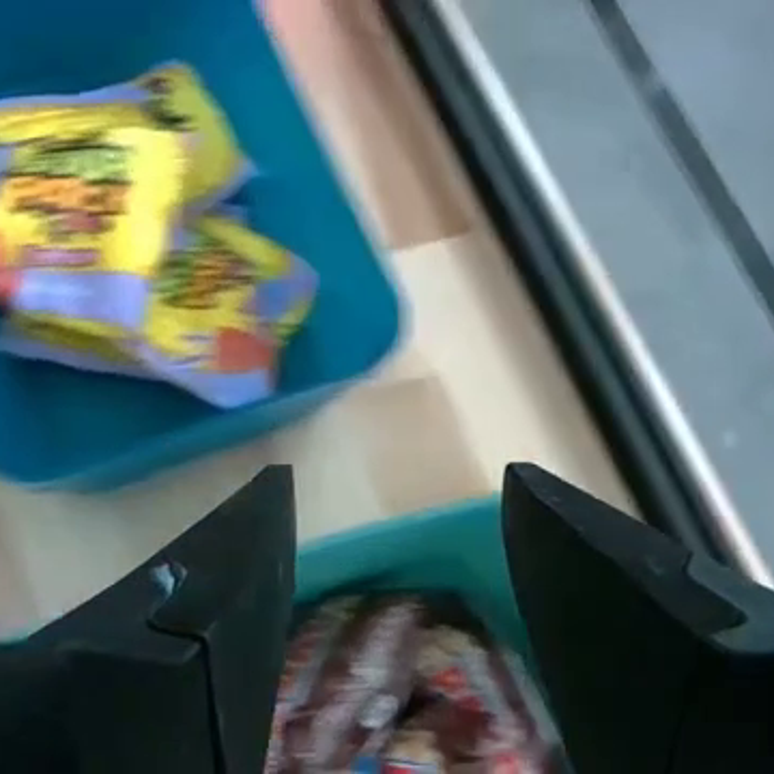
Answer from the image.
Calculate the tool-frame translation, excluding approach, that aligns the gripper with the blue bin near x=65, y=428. 11.0 cm left, 4.4 cm down.
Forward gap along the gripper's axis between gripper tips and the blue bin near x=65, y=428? Approx. 12.5 cm.
